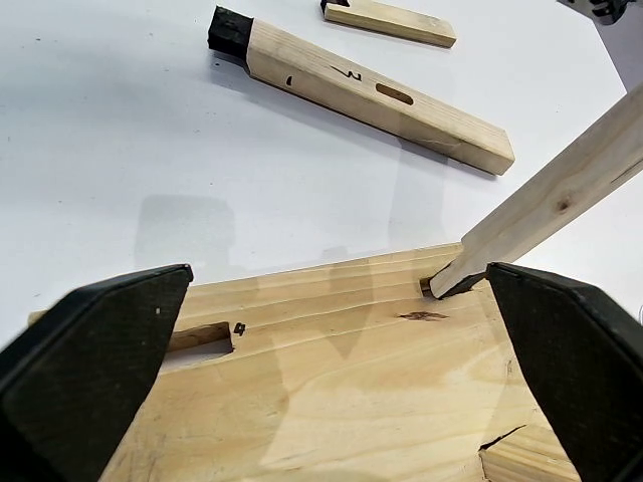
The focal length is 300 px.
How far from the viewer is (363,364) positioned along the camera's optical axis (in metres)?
0.148

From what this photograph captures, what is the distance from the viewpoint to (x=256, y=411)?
0.127m

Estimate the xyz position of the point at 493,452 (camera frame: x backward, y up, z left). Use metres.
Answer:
(-0.147, -0.094, -0.078)

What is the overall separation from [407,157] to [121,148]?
196 mm

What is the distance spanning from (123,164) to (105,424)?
15.9 centimetres

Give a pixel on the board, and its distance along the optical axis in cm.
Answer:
[332, 393], 13.9 cm

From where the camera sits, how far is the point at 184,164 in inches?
7.32

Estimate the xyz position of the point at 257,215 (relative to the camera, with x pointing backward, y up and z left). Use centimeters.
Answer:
(-18.9, 2.5, 4.6)

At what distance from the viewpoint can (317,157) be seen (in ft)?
0.718

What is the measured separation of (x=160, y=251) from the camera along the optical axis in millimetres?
165

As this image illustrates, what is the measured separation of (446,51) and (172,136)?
0.281 m

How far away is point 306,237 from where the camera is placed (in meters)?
0.195

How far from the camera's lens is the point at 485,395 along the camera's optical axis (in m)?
0.162

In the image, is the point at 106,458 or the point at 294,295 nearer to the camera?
the point at 106,458

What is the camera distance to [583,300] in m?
0.062

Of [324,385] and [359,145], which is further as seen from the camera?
[359,145]

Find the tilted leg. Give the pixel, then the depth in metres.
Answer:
(563,186), 0.112 metres

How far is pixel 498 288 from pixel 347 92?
190 mm
